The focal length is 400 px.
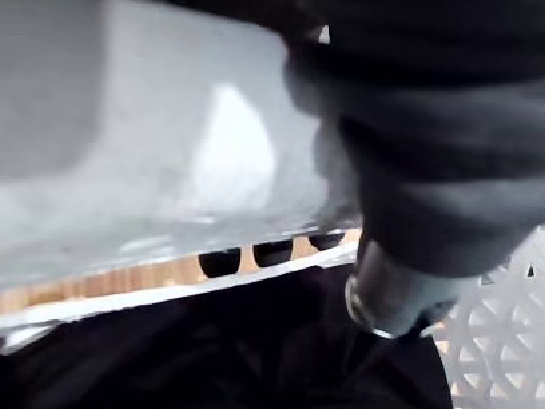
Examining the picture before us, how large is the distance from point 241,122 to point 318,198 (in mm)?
19

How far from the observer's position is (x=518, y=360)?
167mm

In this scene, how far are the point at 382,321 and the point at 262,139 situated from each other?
0.146 feet

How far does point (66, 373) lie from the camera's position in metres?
0.119

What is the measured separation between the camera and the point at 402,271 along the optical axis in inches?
2.58

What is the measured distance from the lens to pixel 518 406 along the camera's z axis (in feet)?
0.536

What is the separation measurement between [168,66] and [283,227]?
3.4 centimetres

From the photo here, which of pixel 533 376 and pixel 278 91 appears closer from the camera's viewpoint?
pixel 278 91

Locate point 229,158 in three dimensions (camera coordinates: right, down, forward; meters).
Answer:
(-0.007, -0.007, 0.061)

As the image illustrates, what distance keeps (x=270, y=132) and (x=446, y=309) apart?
1.85 inches

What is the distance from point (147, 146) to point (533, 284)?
0.167 metres

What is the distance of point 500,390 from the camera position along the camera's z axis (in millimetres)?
169

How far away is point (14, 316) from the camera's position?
6.8 centimetres

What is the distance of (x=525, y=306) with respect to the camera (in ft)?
0.553

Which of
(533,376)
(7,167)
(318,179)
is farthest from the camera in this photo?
(533,376)

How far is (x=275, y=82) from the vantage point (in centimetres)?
6.1

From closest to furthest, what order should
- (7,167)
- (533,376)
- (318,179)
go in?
(7,167)
(318,179)
(533,376)

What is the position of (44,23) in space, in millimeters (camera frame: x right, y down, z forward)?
(-30, -24, 54)

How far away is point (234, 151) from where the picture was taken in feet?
0.202

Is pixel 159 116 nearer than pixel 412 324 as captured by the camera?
Yes

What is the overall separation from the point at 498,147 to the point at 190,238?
1.88 inches

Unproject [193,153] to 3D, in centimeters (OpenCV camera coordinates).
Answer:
(-1.2, -0.7, 5.9)

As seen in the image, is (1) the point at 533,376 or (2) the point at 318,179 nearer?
(2) the point at 318,179
